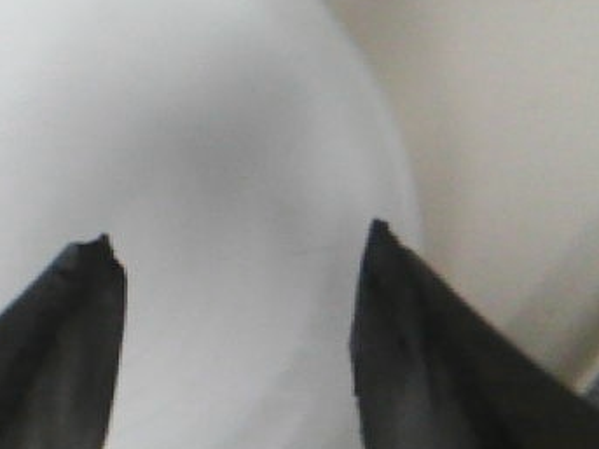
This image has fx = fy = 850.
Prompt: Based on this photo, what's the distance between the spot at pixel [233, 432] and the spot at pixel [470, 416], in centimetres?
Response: 12.6cm

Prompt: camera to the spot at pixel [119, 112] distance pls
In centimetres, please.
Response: 21.1cm

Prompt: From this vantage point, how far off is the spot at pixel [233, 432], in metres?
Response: 0.207m

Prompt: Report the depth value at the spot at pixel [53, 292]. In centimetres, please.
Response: 10.5cm

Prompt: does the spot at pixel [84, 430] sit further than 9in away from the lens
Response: no

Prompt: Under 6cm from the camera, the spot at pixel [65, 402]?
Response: no

